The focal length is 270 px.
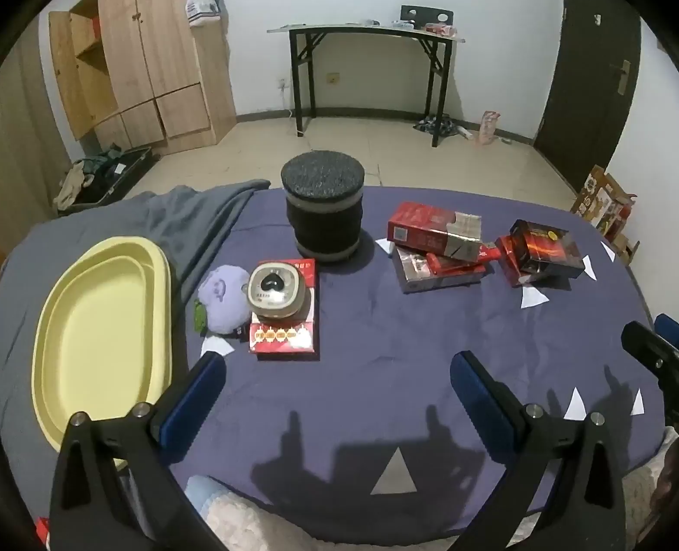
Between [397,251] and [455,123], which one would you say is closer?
[397,251]

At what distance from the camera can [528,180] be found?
1307 millimetres

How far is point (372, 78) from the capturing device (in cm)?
148.4

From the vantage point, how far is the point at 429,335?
0.231m

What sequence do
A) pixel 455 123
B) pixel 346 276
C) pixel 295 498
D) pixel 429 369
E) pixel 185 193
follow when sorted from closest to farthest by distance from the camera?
1. pixel 295 498
2. pixel 429 369
3. pixel 346 276
4. pixel 185 193
5. pixel 455 123

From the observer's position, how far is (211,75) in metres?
1.174

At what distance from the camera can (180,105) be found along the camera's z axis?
1.176 metres

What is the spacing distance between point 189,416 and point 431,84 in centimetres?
202.5

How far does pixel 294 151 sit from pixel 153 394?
4.736 feet

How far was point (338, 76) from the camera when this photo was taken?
4.882 ft

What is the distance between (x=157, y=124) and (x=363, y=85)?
1424 millimetres

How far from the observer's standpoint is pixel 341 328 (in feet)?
0.782

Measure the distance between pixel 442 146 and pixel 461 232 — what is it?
5.101ft

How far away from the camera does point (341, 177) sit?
0.666 feet

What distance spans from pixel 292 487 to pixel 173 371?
15.6 cm

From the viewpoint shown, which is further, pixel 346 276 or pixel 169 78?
pixel 169 78

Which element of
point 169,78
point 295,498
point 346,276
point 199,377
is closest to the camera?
point 199,377

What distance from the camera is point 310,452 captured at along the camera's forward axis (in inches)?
7.08

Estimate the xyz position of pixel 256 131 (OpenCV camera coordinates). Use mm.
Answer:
(-563, -983, 1569)

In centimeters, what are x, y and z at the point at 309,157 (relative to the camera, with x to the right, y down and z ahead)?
(-2.6, -10.4, 21.7)

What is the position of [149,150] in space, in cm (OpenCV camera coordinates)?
(-126.3, -83.6, 130.4)

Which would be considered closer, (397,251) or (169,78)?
(397,251)
